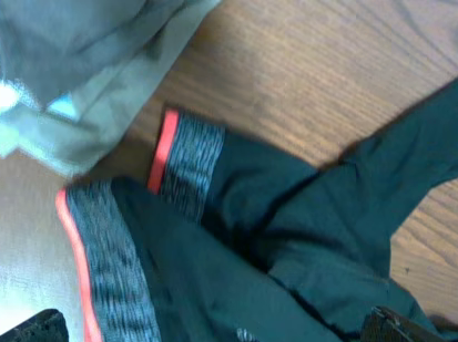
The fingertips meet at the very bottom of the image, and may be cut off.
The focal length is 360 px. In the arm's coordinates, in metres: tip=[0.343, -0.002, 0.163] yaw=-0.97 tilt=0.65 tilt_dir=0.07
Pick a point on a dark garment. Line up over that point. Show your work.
Dark garment: at (234, 263)
Where the gripper would land: (135, 272)
Gap right in the picture: about 0.058 m
Gap up in the picture: about 0.005 m
Picture right, in the arm's axes = (cos(yaw), sin(yaw)) = (cos(-0.97), sin(-0.97)) = (0.565, -0.825)
Picture up, in the arm's axes = (-sin(yaw), cos(yaw)) = (0.825, 0.565)
Move = gap right * picture right + gap up * picture up = 0.058 * (0.565, -0.825) + 0.005 * (0.825, 0.565) = (0.037, -0.045) m
Goal = tip + move = (0.343, -0.002) + (0.037, -0.045) = (0.380, -0.047) m
Length of the move = sqrt(0.037^2 + (-0.045)^2) = 0.058 m
Lined up before moving (within 0.02 m)? 0.058 >= 0.02, so no
